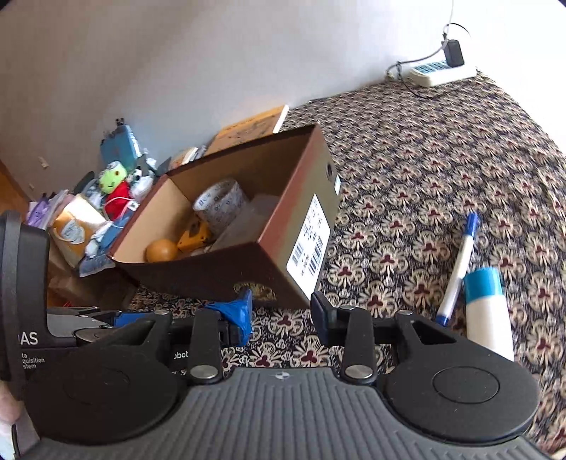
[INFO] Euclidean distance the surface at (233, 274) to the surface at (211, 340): 16.6 centimetres.
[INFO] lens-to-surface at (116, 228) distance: 73.6 centimetres.
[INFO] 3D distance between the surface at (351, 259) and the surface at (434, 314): 11.4 centimetres.
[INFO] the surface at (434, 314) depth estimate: 20.2 centimetres.
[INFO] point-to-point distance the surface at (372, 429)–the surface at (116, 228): 89.8 centimetres.
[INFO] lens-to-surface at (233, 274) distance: 23.3 centimetres.
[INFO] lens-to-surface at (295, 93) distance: 68.5 centimetres.
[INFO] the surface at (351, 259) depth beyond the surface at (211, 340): 21.9 centimetres.
